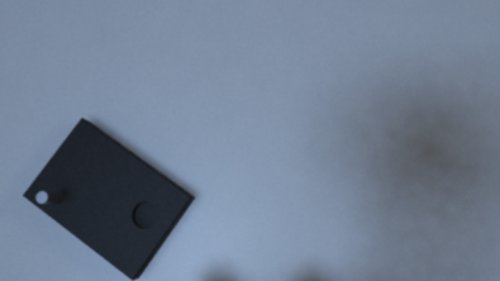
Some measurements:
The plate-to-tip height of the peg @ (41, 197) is 15 mm.
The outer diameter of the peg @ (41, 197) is 5 mm.
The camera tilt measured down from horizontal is 81 deg.
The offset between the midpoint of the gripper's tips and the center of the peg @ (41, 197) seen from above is 85 mm.
